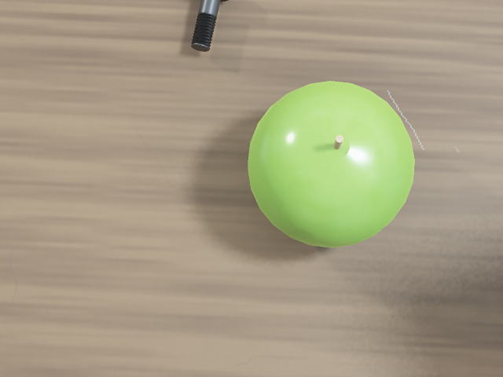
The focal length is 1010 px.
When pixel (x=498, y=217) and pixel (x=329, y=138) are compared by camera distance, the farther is pixel (x=498, y=217).
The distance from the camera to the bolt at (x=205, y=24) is 40 cm.
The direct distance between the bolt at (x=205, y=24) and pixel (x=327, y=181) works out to 10 cm.
